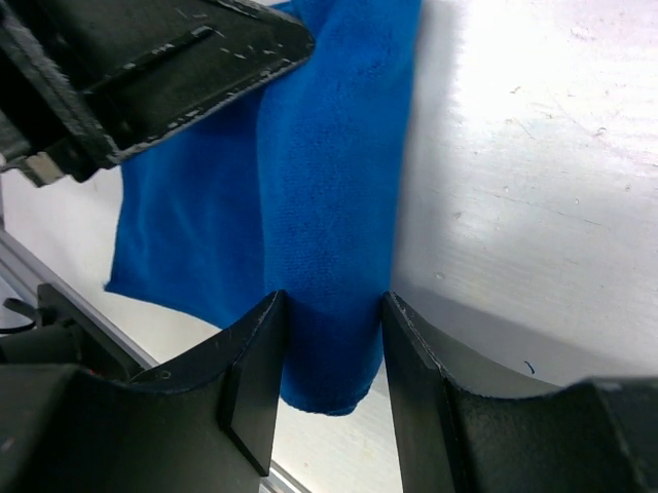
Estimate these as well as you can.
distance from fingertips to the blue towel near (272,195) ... 4.5 cm.
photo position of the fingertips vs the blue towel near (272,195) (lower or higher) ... Lower.
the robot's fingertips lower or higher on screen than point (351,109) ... Lower.
